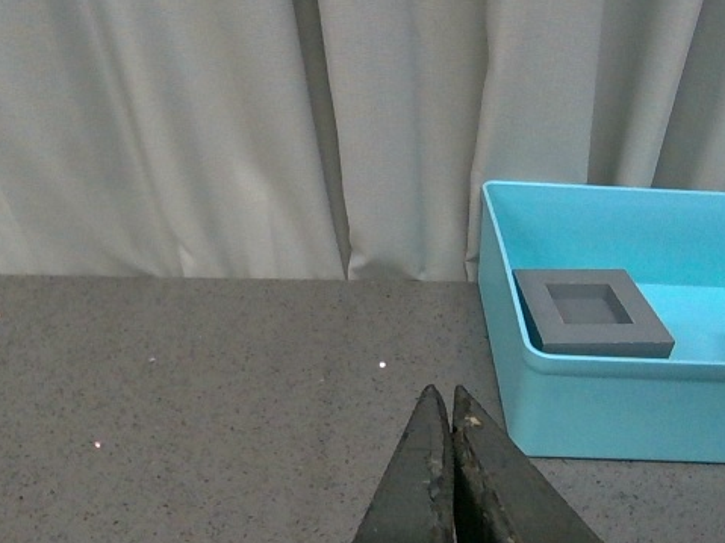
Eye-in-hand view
the point at [191, 83] distance to camera - 50.8 cm
the point at [50, 165] distance to camera - 52.3 cm
the point at [20, 29] distance to camera - 46.6 cm
the point at [512, 183] distance to camera - 54.3 cm
the point at [348, 182] distance to camera - 51.8 cm
the point at [575, 41] distance to camera - 46.4 cm
